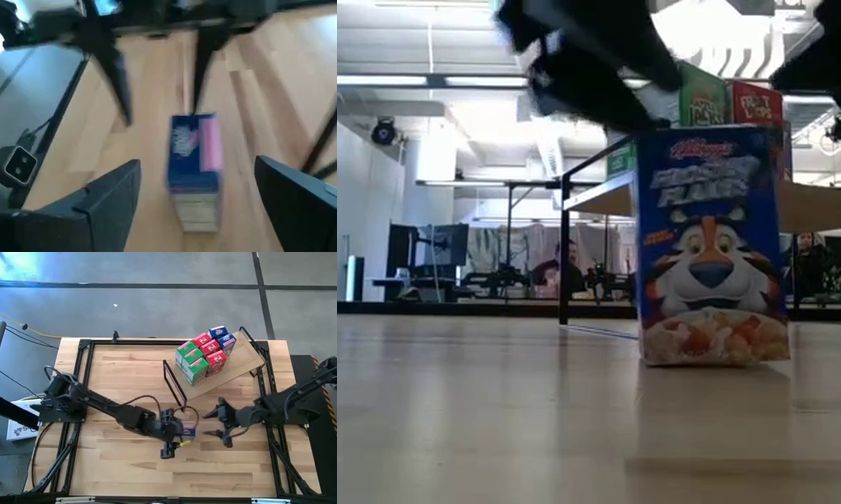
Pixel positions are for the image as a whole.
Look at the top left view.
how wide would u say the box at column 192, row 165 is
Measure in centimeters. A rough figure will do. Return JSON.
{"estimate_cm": 4}
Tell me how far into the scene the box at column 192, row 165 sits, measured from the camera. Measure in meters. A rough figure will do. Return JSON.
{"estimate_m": 0.18}
